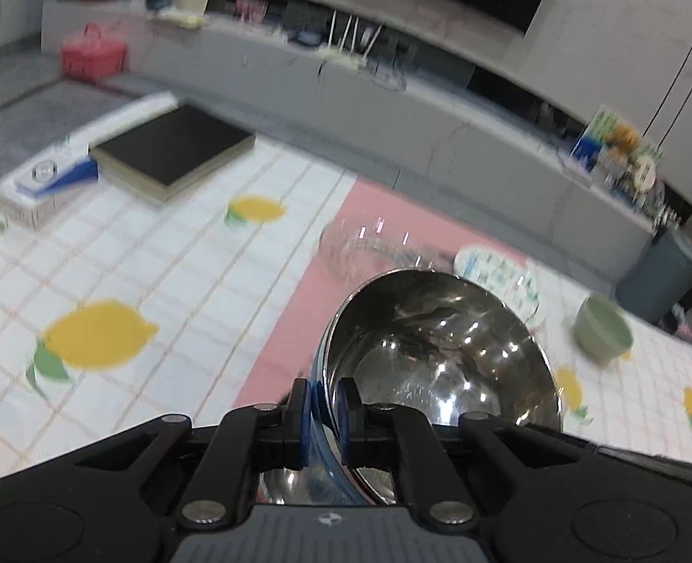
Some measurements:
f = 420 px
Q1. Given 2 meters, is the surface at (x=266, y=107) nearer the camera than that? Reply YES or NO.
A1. YES

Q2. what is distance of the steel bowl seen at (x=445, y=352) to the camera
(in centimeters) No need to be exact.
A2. 22 centimeters

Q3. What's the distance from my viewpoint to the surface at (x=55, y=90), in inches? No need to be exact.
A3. 55 inches

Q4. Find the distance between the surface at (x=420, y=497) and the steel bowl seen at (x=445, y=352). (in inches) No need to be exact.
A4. 6 inches

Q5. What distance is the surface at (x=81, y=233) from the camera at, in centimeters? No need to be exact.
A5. 39 centimeters

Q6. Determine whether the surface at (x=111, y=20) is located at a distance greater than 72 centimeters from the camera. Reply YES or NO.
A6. YES

